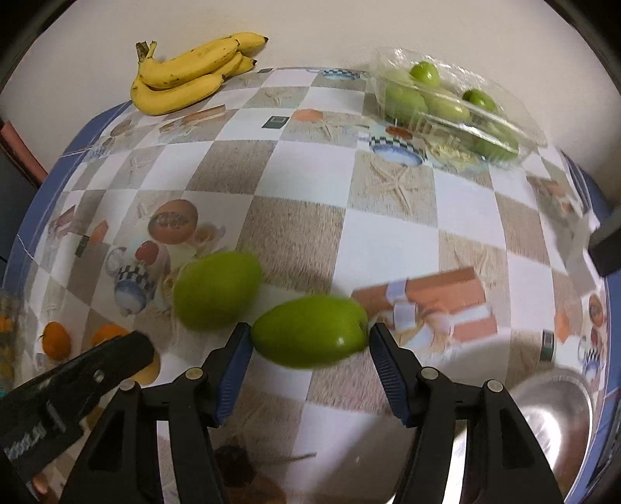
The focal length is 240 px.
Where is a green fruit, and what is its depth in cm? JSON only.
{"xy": [315, 331], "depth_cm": 9.4}
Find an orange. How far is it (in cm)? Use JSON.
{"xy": [111, 329], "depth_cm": 11.3}
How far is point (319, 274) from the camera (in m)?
0.141
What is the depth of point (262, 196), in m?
0.164
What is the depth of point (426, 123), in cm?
17.4
